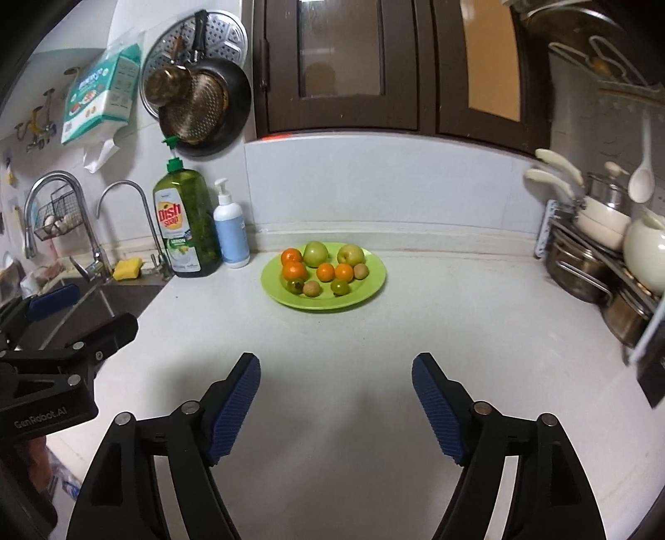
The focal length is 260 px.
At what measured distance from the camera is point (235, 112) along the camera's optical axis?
38.4cm

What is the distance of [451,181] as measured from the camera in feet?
1.563

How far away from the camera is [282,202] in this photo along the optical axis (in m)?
0.523

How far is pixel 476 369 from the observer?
0.283m

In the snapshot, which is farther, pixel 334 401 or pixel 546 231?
pixel 546 231

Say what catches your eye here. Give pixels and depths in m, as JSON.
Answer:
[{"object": "plate", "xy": [370, 290], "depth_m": 0.401}]

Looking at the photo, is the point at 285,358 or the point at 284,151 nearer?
the point at 285,358

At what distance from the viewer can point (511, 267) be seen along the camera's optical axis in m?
0.492

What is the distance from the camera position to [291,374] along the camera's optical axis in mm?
294

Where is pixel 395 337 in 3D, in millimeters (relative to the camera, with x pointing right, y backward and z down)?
(83, -341, 72)

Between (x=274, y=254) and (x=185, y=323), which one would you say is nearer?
(x=185, y=323)

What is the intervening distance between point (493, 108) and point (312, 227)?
1.784ft

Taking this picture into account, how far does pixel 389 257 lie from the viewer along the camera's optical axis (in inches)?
21.02

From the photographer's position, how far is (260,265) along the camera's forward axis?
51.9cm

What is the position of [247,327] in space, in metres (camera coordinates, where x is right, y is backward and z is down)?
(-0.130, -0.362, 0.063)

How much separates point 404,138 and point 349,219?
0.211m

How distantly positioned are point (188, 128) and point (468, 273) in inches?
25.44

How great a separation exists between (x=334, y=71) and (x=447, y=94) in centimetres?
25.7
